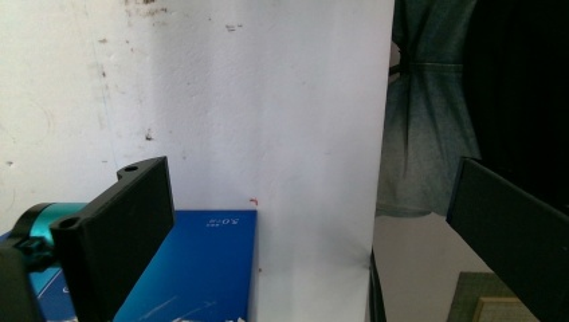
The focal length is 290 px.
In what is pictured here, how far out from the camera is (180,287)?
22.2cm

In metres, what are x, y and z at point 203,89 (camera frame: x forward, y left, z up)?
(0.303, 0.085, 0.075)

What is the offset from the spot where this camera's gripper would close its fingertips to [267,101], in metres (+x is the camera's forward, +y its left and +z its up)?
(0.196, 0.028, 0.071)

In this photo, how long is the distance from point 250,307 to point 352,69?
9.61 inches

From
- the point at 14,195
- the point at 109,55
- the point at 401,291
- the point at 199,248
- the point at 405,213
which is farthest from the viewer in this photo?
the point at 401,291

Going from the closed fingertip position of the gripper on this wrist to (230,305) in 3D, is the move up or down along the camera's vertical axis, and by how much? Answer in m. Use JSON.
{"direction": "down", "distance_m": 0.095}

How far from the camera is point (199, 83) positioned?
30.1 centimetres

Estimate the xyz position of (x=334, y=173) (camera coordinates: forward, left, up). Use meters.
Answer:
(0.337, -0.058, -0.015)

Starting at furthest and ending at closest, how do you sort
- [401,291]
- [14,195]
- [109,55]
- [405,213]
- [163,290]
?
[401,291] → [405,213] → [14,195] → [109,55] → [163,290]

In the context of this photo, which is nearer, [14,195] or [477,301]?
[14,195]

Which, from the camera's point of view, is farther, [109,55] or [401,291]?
[401,291]

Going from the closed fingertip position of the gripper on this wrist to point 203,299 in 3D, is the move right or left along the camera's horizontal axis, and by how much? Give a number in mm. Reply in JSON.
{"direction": "left", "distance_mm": 69}

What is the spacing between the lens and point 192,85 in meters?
0.301

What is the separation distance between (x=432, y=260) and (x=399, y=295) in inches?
7.91

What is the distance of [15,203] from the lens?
1.077ft

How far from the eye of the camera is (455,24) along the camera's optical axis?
361mm

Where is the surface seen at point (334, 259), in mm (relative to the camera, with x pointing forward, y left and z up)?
(370, -64, -125)

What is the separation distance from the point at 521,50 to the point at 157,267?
428 millimetres

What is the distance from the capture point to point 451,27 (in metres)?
0.364

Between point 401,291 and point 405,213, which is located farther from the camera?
point 401,291

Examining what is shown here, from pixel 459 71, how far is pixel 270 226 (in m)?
0.310

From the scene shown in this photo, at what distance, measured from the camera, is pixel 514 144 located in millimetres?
349

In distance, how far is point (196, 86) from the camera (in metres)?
0.301

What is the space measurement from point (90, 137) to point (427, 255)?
1.194m

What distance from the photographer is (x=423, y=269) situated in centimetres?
115.4

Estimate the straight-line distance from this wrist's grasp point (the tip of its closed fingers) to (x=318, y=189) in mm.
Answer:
232

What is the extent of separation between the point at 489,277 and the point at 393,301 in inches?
15.88
